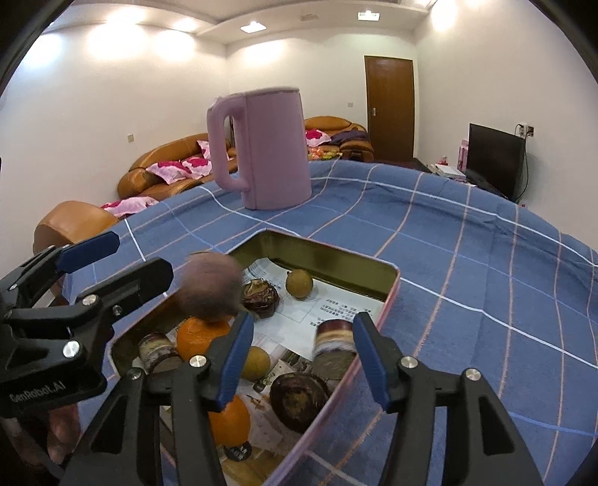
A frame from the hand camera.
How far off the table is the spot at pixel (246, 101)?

188 millimetres

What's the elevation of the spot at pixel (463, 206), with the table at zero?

39 millimetres

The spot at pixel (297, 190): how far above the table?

20 millimetres

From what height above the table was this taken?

160 millimetres

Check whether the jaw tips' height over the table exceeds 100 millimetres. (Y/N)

N

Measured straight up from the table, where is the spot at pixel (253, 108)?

174 millimetres

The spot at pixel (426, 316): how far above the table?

0 millimetres

